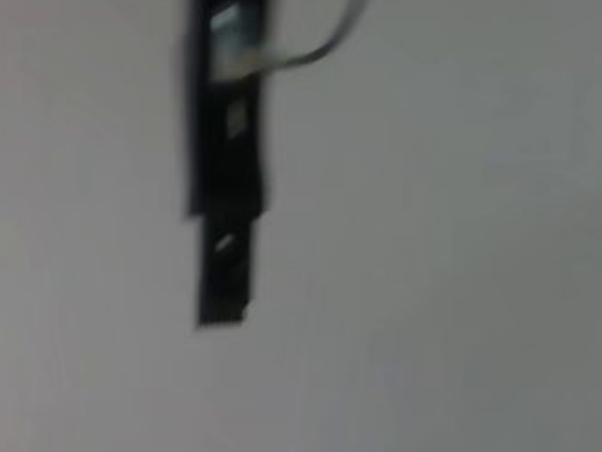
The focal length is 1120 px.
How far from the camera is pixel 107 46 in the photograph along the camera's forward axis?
51.9 cm

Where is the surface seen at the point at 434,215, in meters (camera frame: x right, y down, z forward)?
(0.058, -0.004, 0.482)

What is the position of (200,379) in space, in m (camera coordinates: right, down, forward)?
(-0.043, 0.066, 0.480)

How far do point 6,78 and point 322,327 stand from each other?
186 mm

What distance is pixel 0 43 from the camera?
0.526 metres

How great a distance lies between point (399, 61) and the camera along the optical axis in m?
0.500

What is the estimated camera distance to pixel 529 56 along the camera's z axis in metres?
0.493

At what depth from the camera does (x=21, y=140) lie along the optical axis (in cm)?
51.5

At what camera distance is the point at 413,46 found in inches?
19.73

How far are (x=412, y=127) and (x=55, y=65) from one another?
6.52 inches

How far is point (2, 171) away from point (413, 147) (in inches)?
7.27

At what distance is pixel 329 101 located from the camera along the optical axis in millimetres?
501

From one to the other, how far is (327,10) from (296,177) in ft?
0.261

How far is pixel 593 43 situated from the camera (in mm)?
490

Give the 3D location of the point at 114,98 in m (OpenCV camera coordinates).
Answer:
(-0.084, -0.058, 0.514)

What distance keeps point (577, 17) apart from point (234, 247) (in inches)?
9.08

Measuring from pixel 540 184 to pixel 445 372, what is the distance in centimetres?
9.1

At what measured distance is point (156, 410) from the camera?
0.480 m
